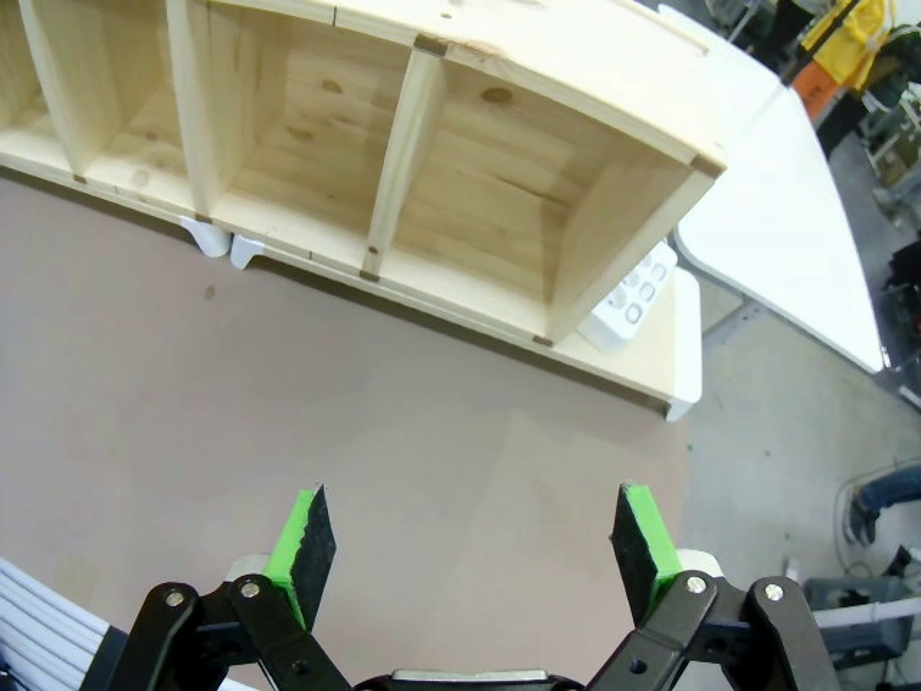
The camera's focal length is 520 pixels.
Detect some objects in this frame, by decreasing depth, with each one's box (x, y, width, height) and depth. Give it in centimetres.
1. white table: [659, 6, 225, 367], 91.8 cm
2. wooden cubby shelf: [0, 0, 724, 399], 57.7 cm
3. white power strip: [579, 242, 97, 109], 53.8 cm

